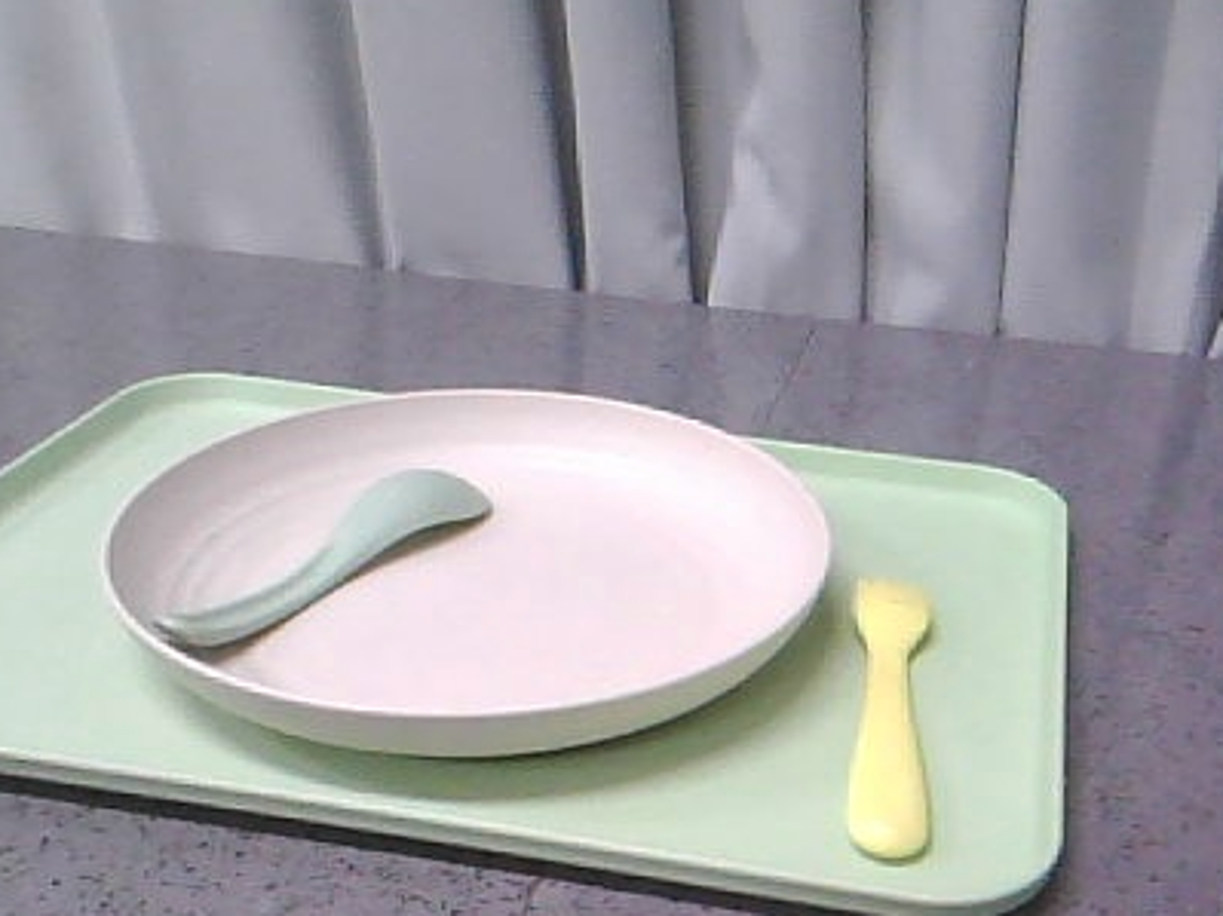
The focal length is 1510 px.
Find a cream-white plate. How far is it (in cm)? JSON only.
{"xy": [648, 559], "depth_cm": 53.1}
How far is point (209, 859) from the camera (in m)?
0.387
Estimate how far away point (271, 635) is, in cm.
47.3
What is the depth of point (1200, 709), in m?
0.466
